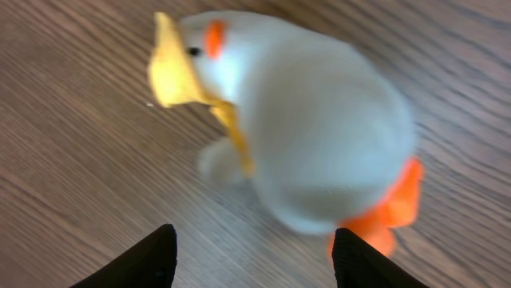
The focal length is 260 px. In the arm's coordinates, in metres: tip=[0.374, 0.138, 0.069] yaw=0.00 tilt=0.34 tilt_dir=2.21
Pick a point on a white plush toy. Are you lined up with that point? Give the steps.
White plush toy: at (313, 113)
Spot straight below the gripper: (279, 176)
Offset right in the image ≈ 0.020 m
Offset up in the image ≈ 0.045 m
Image right, in the arm's axes = (cos(yaw), sin(yaw)) = (cos(0.00), sin(0.00)) = (1.000, 0.000)
Image up, in the arm's axes = (-sin(yaw), cos(yaw)) = (0.000, 1.000)
Move = offset right × image right + offset up × image up = 0.020 × (1.000, 0.000) + 0.045 × (0.000, 1.000) = (0.020, 0.045) m
New position = tip + move = (0.374, 0.138) + (0.020, 0.045) = (0.394, 0.183) m
Distance to move = √(0.020² + 0.045²) = 0.049 m
Lined up (within 0.02 m)? 0.049 ≥ 0.02, so no
